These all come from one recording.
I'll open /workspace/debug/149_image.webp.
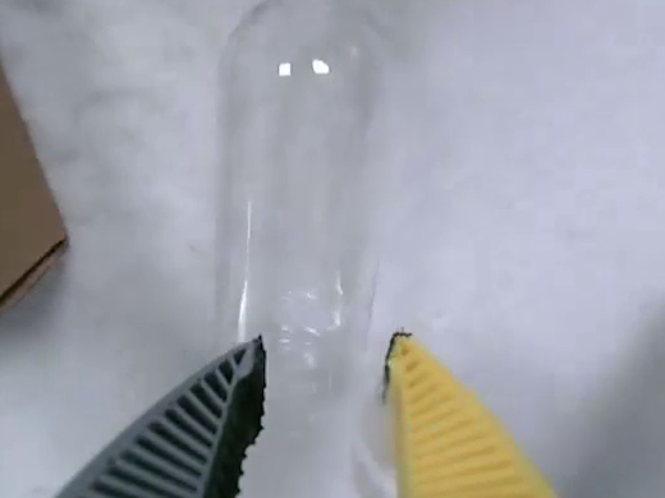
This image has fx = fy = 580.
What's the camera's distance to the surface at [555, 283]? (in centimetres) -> About 18.2cm
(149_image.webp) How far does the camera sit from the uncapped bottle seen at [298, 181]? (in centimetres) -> About 17.2cm
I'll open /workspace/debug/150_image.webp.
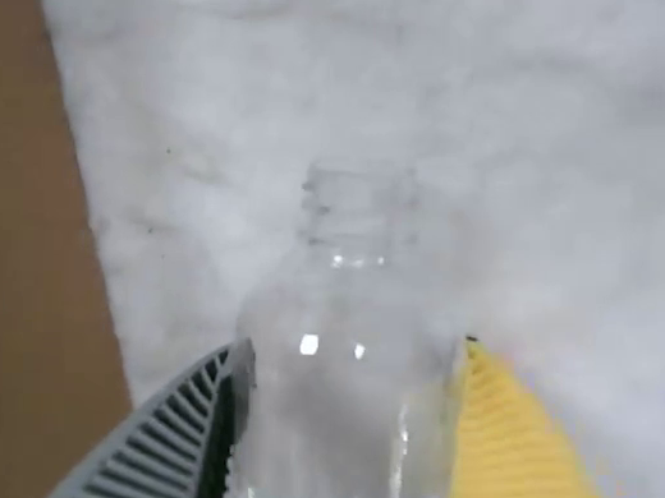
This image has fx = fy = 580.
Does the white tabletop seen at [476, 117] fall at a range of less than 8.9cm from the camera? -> No
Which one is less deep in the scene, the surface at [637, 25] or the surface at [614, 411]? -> The surface at [637, 25]
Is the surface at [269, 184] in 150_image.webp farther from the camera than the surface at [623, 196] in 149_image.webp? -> No
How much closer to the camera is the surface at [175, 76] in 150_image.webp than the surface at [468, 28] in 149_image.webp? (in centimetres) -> 2.2cm
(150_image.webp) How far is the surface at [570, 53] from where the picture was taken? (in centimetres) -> About 11.2cm
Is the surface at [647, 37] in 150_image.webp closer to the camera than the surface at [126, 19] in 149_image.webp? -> Yes
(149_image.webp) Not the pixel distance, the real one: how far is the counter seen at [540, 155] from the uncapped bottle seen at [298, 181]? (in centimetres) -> About 6.9cm
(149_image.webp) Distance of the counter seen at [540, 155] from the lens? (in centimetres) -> About 16.8cm
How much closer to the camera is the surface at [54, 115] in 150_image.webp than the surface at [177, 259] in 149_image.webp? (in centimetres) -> 4.2cm
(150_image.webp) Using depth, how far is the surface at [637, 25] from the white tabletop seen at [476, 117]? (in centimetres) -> About 3.1cm
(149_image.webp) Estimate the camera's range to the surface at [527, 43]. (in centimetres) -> About 15.7cm
